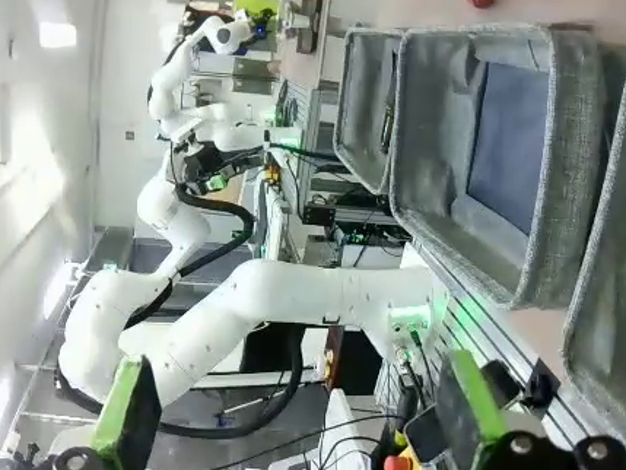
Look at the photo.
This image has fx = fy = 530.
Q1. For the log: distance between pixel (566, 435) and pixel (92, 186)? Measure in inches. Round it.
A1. 222 in

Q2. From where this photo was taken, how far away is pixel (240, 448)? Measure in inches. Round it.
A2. 132 in

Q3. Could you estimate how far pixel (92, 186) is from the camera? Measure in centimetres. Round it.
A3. 545 cm

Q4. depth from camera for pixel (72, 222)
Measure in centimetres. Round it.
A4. 472 cm

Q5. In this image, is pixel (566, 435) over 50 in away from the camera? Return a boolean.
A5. false

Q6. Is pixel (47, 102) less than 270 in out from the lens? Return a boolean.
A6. true

